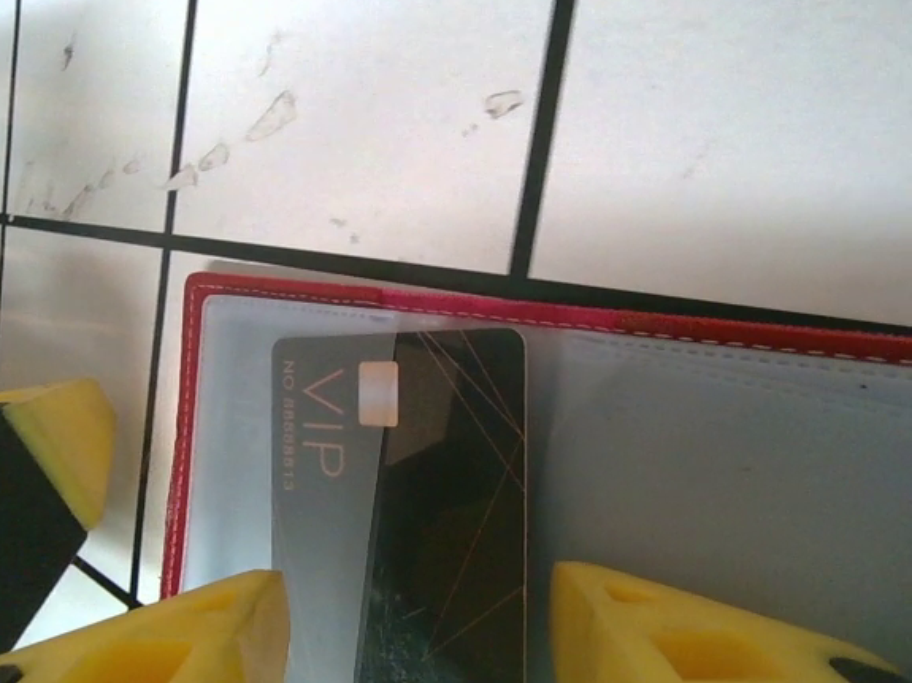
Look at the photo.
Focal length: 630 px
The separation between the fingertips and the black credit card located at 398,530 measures 19 mm.
